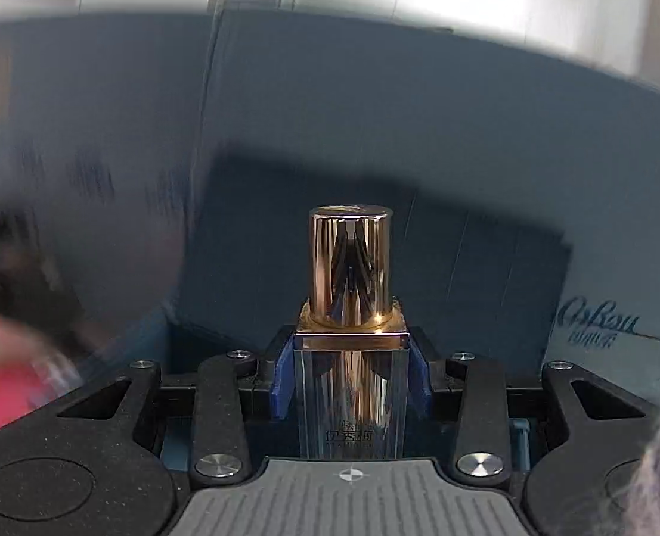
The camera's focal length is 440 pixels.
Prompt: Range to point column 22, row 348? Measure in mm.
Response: 288 mm

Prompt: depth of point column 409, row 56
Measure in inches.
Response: 8 in

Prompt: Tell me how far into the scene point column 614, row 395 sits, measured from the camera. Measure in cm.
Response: 7 cm

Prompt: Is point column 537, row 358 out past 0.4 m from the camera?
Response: No

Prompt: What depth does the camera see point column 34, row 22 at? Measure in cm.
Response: 26 cm

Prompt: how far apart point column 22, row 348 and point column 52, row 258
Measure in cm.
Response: 9 cm

